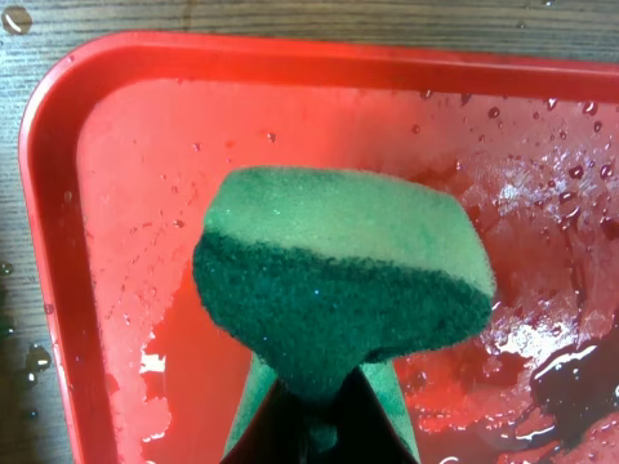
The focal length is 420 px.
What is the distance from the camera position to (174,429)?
21.4 cm

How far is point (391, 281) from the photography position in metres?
0.067

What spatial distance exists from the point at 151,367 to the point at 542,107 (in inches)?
8.60

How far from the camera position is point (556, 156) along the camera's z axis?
194 mm

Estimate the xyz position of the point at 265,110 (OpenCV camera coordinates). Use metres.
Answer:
(-0.018, -0.049, 0.170)

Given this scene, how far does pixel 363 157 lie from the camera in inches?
7.17

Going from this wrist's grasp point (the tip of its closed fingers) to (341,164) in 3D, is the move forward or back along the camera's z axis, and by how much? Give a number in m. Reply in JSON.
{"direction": "forward", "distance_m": 0.087}

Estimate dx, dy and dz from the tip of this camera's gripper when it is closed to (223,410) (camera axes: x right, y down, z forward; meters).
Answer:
(-0.046, 0.057, 0.119)

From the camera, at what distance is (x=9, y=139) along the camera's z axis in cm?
16.4

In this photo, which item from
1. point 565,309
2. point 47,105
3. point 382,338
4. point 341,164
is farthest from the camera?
point 565,309

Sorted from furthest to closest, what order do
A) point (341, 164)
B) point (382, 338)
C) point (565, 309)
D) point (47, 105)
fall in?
point (565, 309) > point (341, 164) > point (47, 105) > point (382, 338)

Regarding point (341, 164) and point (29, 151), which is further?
point (341, 164)

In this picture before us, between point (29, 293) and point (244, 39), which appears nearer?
point (244, 39)

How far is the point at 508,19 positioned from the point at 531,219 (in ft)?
0.305

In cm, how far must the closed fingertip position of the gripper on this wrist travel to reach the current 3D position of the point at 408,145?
12.1

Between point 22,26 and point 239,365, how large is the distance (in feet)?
0.541

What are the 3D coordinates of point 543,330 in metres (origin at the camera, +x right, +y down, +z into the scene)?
(0.131, 0.055, 0.227)

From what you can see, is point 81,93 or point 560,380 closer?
point 81,93

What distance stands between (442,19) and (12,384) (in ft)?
0.824

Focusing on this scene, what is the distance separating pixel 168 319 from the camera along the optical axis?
0.194m

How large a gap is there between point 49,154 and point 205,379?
0.122 m

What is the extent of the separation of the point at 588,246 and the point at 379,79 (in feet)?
0.475

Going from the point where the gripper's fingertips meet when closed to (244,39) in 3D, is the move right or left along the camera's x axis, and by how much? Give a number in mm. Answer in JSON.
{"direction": "left", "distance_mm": 26}

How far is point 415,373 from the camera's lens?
0.733 feet

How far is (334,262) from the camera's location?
2.63 inches

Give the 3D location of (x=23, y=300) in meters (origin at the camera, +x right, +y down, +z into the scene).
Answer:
(-0.124, 0.030, 0.185)

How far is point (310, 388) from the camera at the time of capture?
2.93 inches
